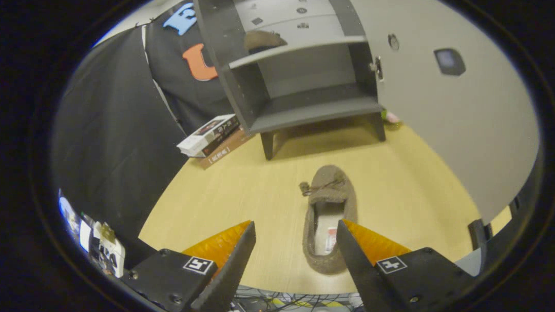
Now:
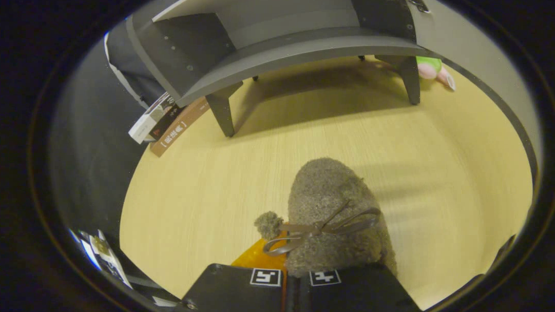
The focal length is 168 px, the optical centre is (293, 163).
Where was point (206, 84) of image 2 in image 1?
[265, 125]
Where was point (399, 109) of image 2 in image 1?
[373, 144]
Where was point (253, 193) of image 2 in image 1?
[287, 187]
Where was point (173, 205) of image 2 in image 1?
[223, 198]
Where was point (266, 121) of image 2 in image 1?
[292, 152]
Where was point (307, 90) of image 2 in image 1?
[318, 133]
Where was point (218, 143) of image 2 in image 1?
[259, 165]
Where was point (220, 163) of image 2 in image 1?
[262, 174]
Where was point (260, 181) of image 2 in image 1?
[290, 182]
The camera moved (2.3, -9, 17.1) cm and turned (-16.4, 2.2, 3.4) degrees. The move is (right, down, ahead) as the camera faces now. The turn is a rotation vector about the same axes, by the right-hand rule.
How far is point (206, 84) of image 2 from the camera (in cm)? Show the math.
In image 1: (265, 125)
Lens distortion: too large to triangulate
Estimated depth: about 17.3 cm
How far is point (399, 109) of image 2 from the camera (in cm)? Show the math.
In image 1: (373, 144)
Lens distortion: too large to triangulate
Estimated depth: about 23.5 cm
